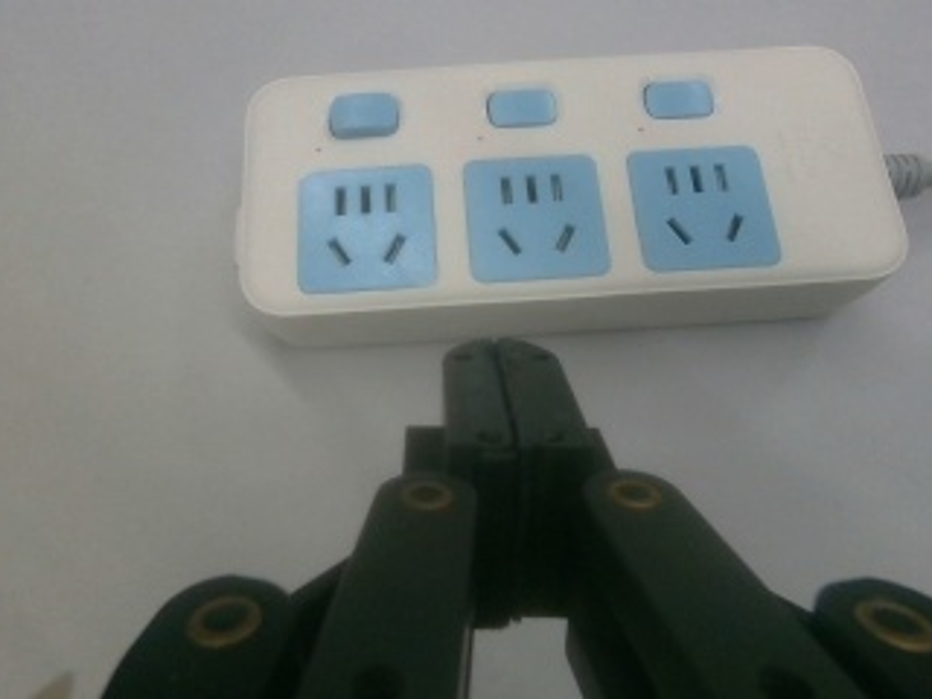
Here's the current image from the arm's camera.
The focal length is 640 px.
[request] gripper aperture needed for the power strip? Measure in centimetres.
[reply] 7.3
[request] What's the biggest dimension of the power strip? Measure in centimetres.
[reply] 16.7
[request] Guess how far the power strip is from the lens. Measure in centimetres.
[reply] 16.6
